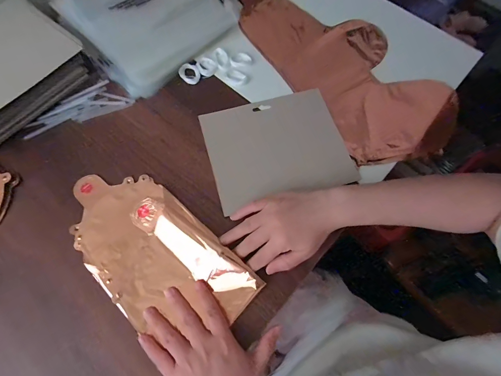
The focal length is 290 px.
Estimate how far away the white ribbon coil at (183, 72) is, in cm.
45.8
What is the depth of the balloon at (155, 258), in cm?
35.6
